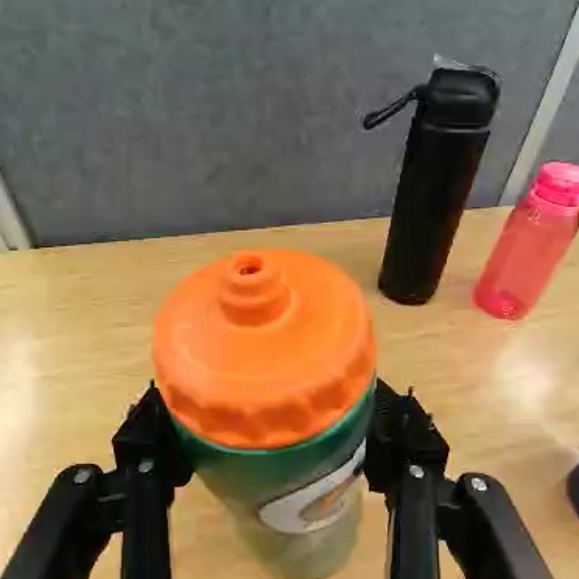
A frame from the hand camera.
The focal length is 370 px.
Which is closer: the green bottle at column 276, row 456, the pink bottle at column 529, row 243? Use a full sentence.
For the green bottle at column 276, row 456 versus the pink bottle at column 529, row 243, closer to the camera is the green bottle.
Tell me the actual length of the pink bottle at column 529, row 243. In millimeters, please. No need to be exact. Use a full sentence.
Taking its longest dimension, the pink bottle at column 529, row 243 measures about 177mm.
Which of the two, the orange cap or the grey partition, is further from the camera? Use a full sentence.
Of the pair the orange cap and the grey partition, the one farther out is the grey partition.
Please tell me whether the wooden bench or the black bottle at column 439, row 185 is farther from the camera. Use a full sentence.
Comparing the black bottle at column 439, row 185 and the wooden bench, the more distant object is the black bottle.
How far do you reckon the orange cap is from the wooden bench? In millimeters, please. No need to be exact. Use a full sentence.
A string stretched from the orange cap to the wooden bench would measure 334mm.
